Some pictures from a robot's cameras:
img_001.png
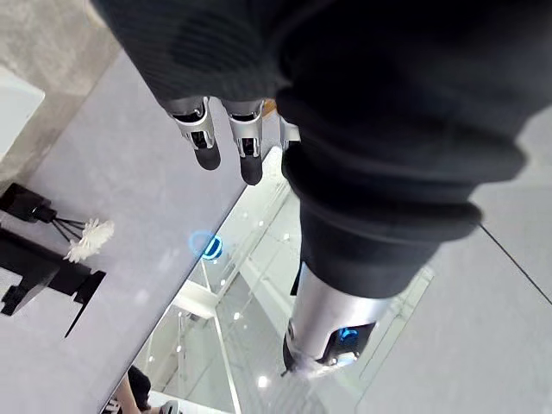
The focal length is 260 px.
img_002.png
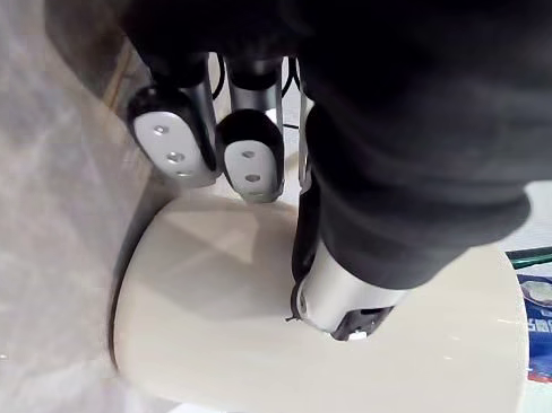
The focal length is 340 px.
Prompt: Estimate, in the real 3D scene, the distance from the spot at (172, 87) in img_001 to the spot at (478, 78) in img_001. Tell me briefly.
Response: They're about 8.2 cm apart.

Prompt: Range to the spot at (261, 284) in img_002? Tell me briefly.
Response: Close to 12.2 cm.

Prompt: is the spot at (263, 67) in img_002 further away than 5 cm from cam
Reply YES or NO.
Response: YES.

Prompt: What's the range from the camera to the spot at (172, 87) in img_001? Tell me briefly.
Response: 7.4 cm from the camera.

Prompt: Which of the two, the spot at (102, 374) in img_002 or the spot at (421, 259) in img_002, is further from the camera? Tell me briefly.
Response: The farther one is the spot at (102, 374) in img_002.

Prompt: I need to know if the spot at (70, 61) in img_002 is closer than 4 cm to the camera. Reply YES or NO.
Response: NO.

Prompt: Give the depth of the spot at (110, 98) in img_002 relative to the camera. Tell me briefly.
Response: The spot at (110, 98) in img_002 sits about 10.0 cm away.

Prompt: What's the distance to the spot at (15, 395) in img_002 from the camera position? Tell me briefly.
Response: Estimated at 8.4 cm.

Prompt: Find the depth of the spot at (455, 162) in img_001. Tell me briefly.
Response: It's 8.2 cm away.

